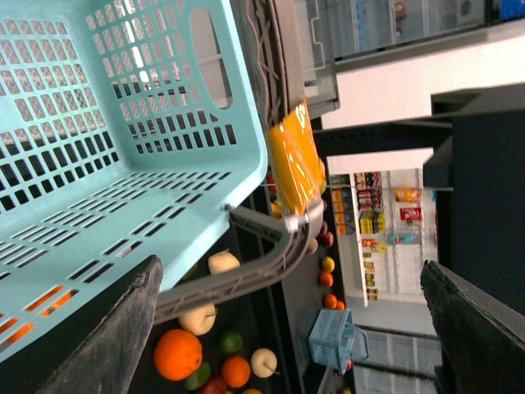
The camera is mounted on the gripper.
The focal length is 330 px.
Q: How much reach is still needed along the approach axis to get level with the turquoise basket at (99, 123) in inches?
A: 12
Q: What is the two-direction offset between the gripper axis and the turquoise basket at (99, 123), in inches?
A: 8 left, then 2 down
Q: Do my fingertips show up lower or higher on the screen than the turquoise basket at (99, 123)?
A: lower
